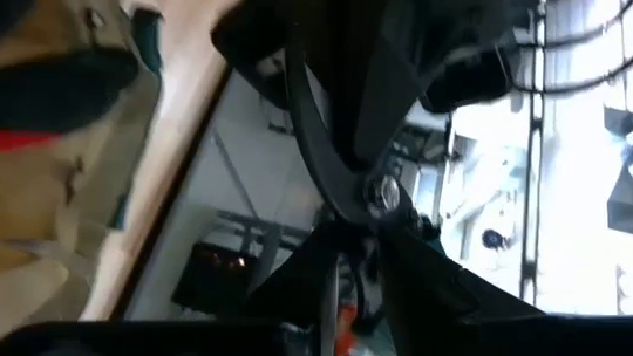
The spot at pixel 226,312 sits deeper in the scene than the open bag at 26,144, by 246 centimeters.
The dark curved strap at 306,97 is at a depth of 10 centimeters.
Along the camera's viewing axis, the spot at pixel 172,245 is 248 centimeters out.
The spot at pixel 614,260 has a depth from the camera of 255 centimeters.
